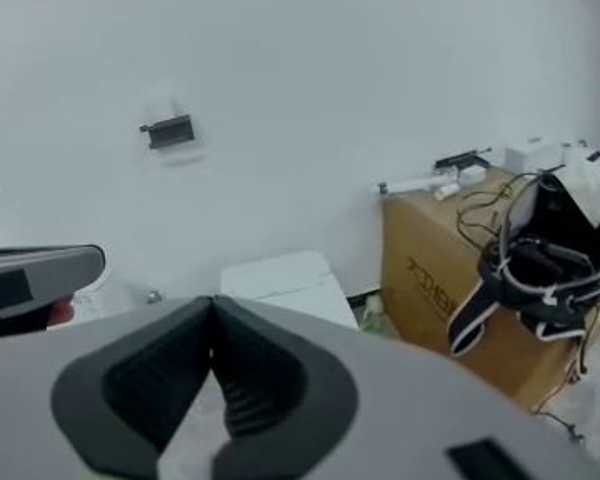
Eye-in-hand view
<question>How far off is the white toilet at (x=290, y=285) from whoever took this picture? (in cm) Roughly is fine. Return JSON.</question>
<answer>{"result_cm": 91}</answer>
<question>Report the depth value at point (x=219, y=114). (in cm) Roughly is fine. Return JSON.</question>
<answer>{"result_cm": 80}</answer>
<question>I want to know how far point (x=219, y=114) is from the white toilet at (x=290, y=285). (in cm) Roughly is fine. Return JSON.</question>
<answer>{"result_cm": 66}</answer>
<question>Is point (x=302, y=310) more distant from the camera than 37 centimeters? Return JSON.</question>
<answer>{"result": true}</answer>
